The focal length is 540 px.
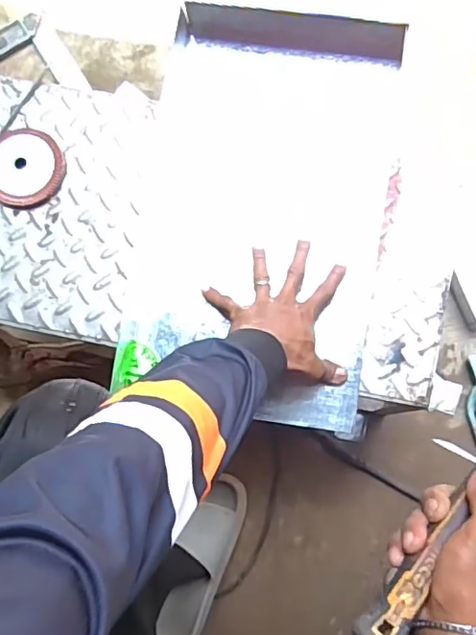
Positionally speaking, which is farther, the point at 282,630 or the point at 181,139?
the point at 282,630

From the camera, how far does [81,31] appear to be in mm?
1077

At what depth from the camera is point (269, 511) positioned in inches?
33.59

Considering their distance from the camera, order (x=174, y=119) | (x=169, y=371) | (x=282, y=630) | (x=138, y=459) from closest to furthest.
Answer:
(x=138, y=459)
(x=169, y=371)
(x=174, y=119)
(x=282, y=630)

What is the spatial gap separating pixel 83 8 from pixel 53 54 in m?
0.104

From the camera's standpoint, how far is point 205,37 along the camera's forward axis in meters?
0.690

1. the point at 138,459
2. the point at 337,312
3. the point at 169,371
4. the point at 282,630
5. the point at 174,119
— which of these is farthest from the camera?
the point at 282,630

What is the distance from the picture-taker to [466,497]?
389 mm

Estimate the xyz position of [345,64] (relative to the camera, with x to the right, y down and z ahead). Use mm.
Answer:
(130, -299, 670)

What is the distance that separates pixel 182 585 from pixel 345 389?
0.437 metres

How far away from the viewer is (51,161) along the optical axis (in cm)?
68.4

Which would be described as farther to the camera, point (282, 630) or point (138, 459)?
point (282, 630)

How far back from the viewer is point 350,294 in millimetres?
614

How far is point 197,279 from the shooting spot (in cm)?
64.0

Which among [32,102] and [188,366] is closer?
[188,366]

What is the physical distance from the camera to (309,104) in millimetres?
673

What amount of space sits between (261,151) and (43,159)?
0.258 meters

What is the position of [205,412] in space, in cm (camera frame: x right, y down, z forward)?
(-2.2, 6.7, 37.5)

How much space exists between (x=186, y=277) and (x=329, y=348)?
18.4 centimetres

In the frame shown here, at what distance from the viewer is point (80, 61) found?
1.067m

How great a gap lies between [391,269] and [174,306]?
0.825 ft

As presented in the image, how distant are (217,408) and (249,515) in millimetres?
526

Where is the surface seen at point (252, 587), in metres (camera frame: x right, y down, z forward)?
(0.023, 0.435, 0.843)
